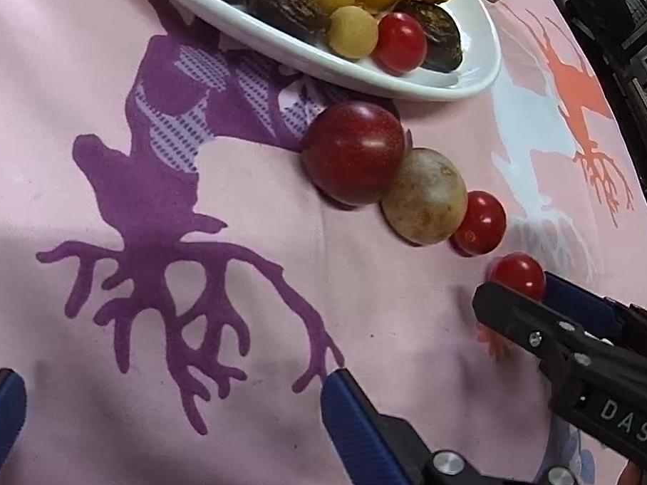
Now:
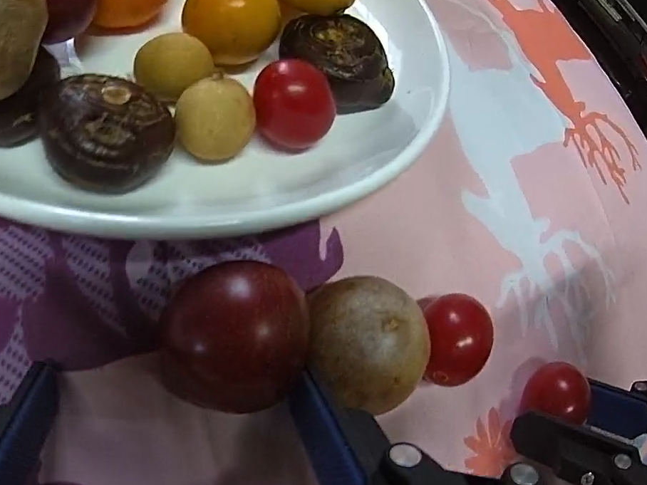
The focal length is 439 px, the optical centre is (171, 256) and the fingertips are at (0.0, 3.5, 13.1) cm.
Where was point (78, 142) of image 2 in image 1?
[281, 4]
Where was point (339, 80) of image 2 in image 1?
[430, 40]
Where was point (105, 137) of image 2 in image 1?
[298, 8]
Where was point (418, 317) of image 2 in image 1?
[462, 181]
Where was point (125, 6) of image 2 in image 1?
out of view
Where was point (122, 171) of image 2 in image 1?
[303, 30]
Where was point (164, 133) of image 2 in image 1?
[326, 24]
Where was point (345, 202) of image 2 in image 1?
[429, 96]
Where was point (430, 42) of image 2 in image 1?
[490, 45]
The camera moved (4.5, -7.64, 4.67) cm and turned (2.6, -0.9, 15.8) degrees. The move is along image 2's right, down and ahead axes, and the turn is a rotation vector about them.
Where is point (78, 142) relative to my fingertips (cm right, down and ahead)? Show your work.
In image 1: (281, 4)
Lens distortion: too large to triangulate
Depth ≈ 11.7 cm
Right of the camera ≈ -2.6 cm
Down from the camera ≈ -3.2 cm
Offset = (right, down, depth) − fingertips = (-2.6, -3.2, 11.7) − (0.0, 3.5, 13.1) = (-2.6, -6.7, -1.4) cm
Between the fingers? no
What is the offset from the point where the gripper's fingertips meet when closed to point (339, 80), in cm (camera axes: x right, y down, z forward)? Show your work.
In image 1: (430, 40)
Lens distortion: too large to triangulate
Depth ≈ 14.2 cm
Right of the camera ≈ 6.1 cm
Down from the camera ≈ -6.4 cm
Offset = (right, down, depth) − fingertips = (6.1, -6.4, 14.2) − (0.0, 3.5, 13.1) = (6.1, -9.9, 1.1) cm
Between the fingers? no
